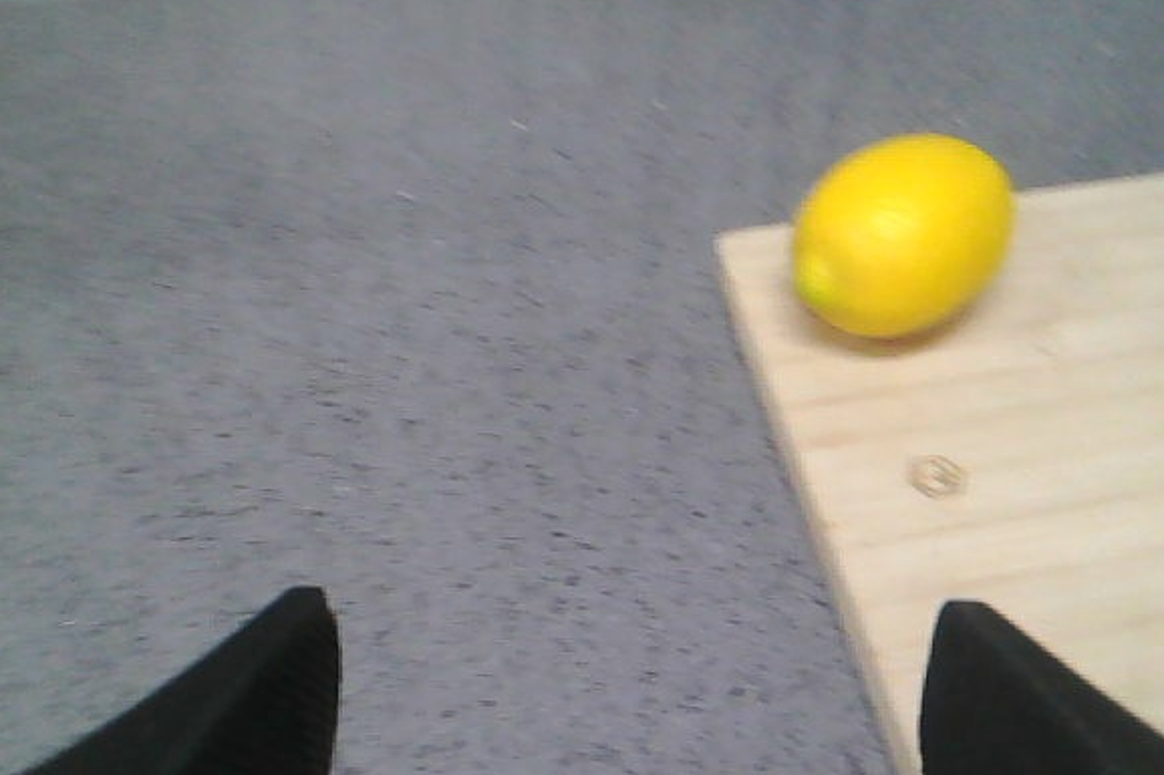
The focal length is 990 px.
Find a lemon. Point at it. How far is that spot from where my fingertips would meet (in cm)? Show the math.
Where the fingertips would meet: at (636, 662), depth ≈ 11.6 cm
Lemon: at (901, 240), depth ≈ 31.6 cm
Ahead = object depth - fingertip depth = 31.6 - 11.6 = 20.0 cm
Right of the fingertips ≈ 8.4 cm
Down from the fingertips ≈ -7.7 cm
Distance = √(ahead² + right² + down²) = √(20.0² + 8.4² + (-7.7)²) = 23.0 cm
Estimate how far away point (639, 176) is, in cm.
46.1
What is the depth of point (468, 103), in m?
0.51
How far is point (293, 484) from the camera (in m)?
0.34
